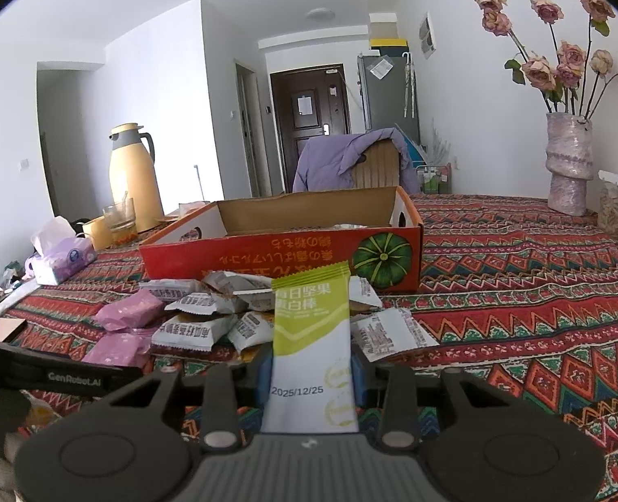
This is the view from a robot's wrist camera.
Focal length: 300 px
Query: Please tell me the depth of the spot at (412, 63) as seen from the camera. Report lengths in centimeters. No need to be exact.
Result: 252 centimeters
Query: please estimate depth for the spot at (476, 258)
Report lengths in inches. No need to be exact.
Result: 14 inches
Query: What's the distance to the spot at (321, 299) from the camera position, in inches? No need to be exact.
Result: 6 inches
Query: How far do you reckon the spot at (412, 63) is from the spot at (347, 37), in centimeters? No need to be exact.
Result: 184 centimeters
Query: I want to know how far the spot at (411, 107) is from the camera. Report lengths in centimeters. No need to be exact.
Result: 274 centimeters
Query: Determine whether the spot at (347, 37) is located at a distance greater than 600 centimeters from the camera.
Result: No
